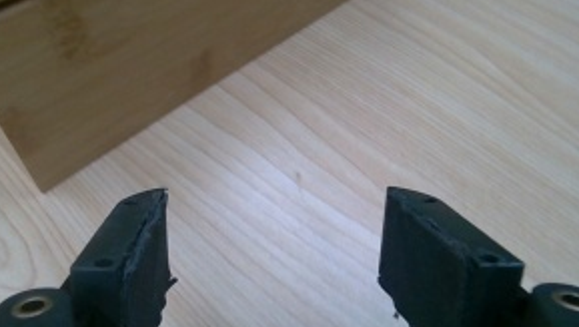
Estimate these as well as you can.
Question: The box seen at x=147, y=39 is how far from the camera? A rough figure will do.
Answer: 16 cm.

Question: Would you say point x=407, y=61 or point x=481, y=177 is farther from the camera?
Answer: Point x=407, y=61.

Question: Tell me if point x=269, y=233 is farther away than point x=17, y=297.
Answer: Yes.

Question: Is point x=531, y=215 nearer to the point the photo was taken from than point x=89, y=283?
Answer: No.

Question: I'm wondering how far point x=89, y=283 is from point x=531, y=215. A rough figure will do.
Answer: 18 cm.

